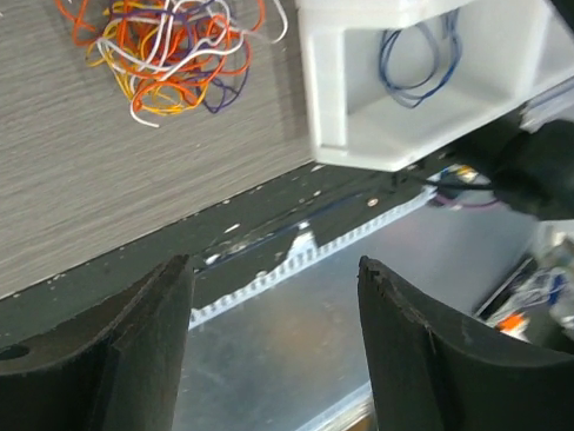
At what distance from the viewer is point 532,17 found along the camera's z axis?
33.7 centimetres

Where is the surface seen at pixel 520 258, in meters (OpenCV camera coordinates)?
(0.408, 0.075, 0.806)

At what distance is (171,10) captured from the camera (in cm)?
23.7

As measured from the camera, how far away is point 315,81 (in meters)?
0.32

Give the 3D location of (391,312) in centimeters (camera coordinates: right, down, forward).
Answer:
(2.3, 2.2, 10.3)

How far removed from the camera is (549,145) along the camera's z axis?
399 millimetres

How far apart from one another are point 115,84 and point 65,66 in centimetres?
3.0

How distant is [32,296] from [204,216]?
13.7cm

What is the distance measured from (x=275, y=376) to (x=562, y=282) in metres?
0.64

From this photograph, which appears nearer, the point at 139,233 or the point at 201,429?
the point at 139,233

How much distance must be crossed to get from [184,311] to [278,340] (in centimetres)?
41.5

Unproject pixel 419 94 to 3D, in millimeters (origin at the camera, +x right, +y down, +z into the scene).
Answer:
(115, -105, 400)

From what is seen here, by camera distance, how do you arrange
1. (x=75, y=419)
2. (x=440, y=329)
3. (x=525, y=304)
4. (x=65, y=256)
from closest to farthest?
(x=75, y=419) < (x=440, y=329) < (x=65, y=256) < (x=525, y=304)

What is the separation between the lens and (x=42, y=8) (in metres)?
0.24

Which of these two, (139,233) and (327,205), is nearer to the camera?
(139,233)

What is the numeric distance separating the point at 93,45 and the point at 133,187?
0.337ft

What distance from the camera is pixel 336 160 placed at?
360 mm

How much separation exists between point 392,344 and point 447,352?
0.103 ft

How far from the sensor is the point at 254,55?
32.0 cm

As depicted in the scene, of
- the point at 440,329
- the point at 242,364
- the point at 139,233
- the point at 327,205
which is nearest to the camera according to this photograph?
the point at 440,329

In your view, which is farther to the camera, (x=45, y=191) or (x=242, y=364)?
(x=242, y=364)

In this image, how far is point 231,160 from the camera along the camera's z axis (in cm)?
36.0

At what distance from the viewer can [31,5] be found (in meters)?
0.23
